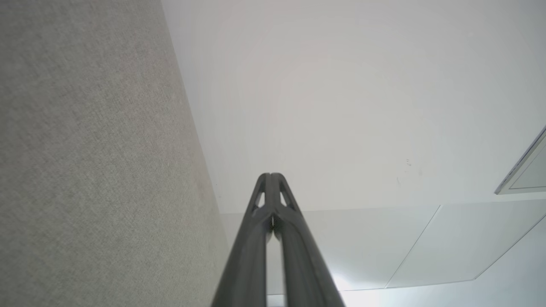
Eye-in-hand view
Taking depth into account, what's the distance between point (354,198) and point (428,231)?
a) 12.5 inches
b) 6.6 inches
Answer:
a)
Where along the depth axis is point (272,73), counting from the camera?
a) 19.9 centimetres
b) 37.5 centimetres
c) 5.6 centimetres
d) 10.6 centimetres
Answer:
b)
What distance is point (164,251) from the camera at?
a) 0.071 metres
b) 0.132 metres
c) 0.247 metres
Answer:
c)
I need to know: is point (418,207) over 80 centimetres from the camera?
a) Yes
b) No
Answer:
b)
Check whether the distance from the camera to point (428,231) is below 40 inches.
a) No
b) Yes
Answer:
b)
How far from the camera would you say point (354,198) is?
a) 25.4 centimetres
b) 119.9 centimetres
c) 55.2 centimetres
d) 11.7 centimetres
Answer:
c)
